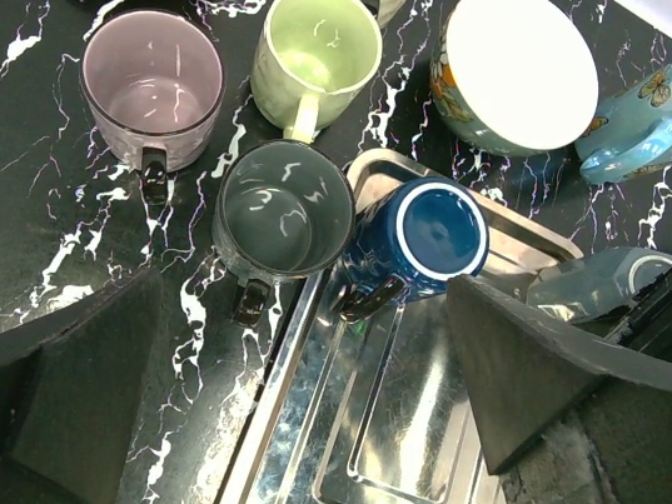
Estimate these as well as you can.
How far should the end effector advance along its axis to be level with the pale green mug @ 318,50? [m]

0.280 metres

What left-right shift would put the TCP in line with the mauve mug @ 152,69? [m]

0.122 metres to the left

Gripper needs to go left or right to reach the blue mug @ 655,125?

Right

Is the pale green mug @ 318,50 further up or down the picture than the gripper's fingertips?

Up

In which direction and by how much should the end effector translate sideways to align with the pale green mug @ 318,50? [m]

0.004 metres to the right

